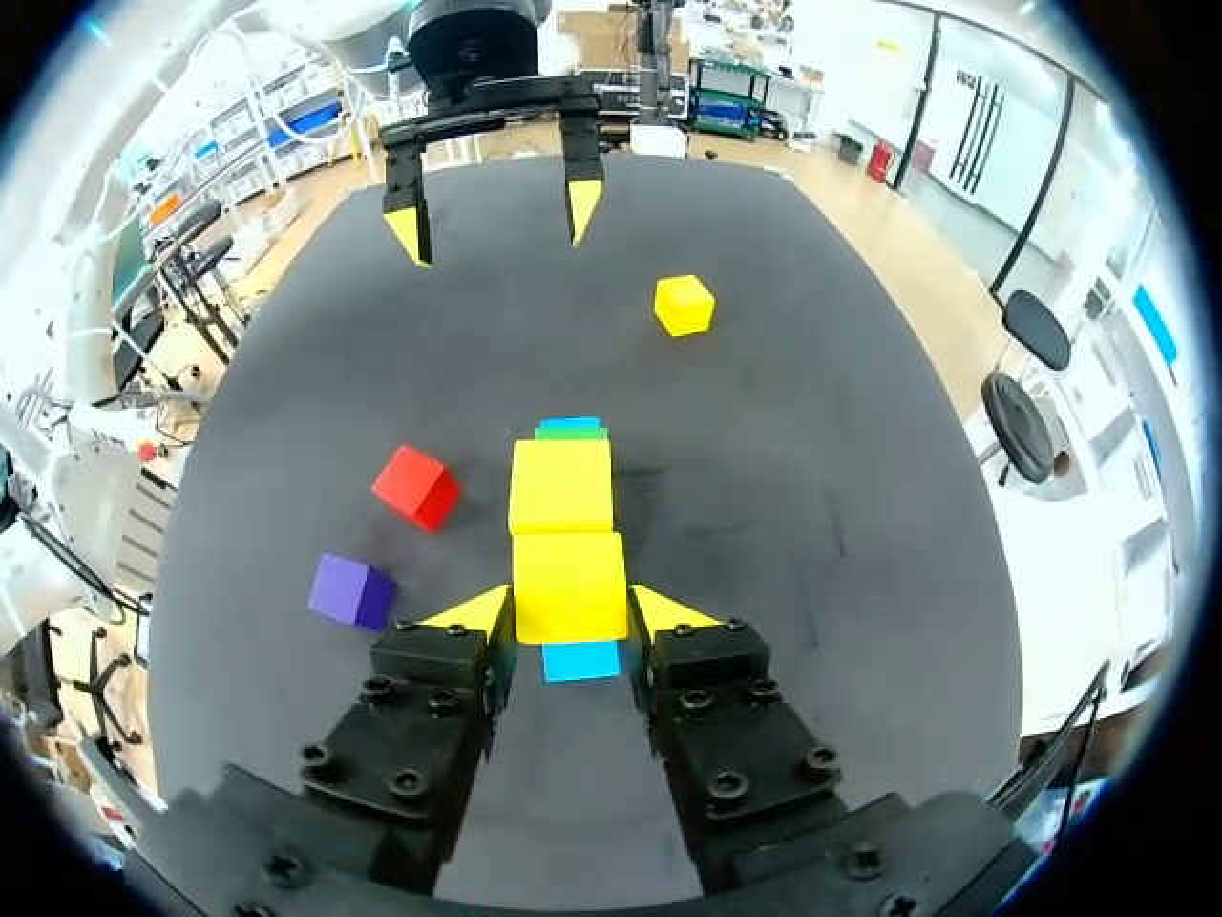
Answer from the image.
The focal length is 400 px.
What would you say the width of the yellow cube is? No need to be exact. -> 29 mm
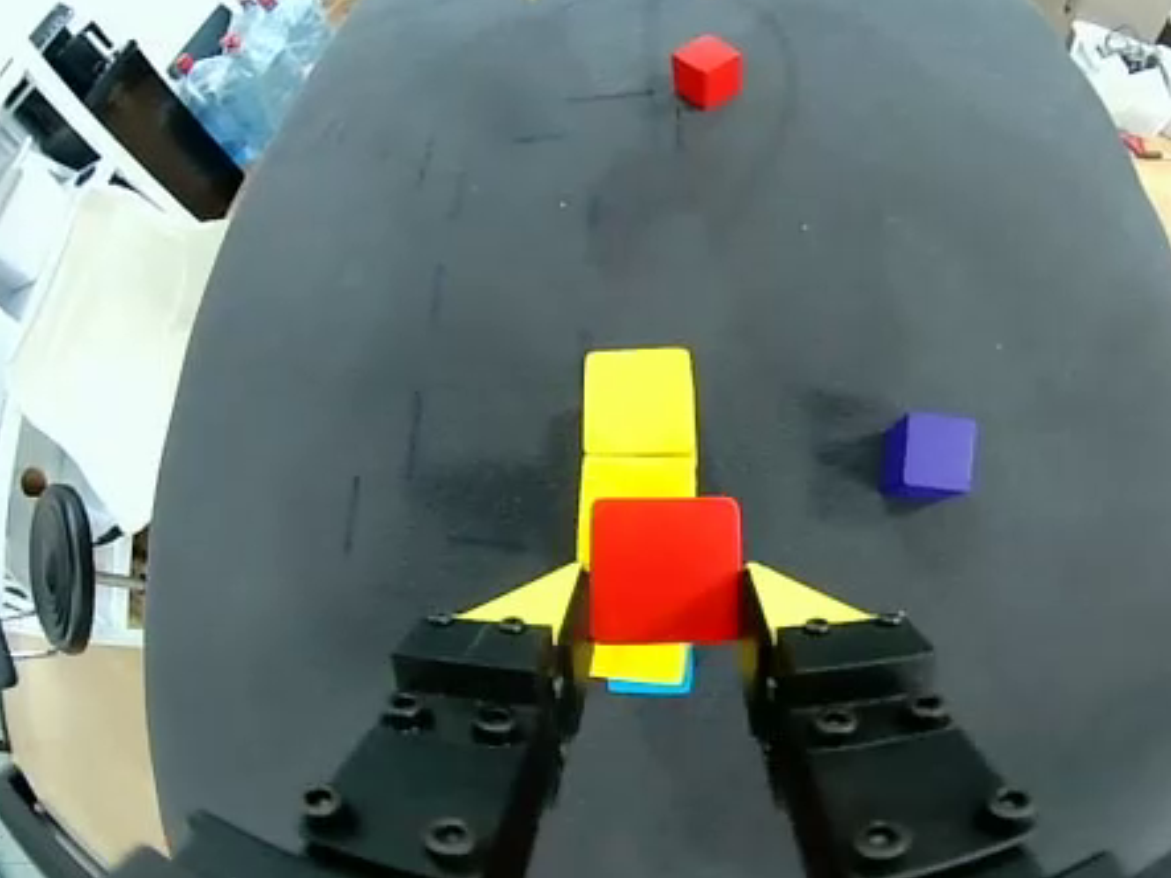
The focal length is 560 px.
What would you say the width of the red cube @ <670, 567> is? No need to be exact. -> 31 mm
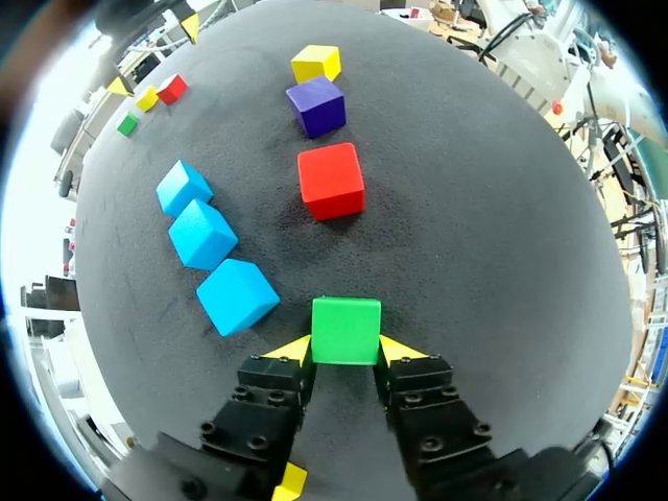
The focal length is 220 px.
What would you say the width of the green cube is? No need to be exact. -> 30 mm
